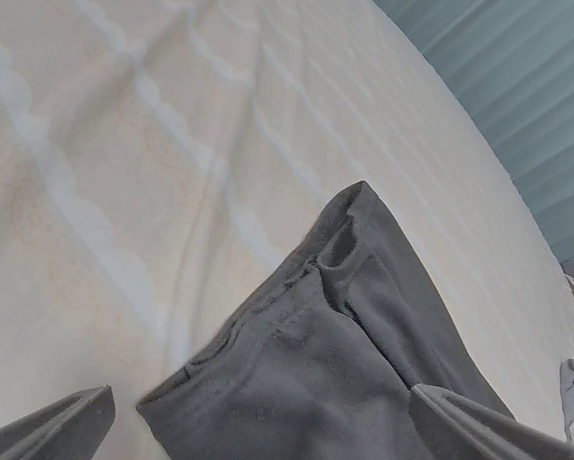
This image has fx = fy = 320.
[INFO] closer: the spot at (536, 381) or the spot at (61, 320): The spot at (61, 320).
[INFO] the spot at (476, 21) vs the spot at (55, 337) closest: The spot at (55, 337).
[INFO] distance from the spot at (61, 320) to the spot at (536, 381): 576 millimeters.
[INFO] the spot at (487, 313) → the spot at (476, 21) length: 1445 millimeters.
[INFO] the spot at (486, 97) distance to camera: 1302 millimeters.
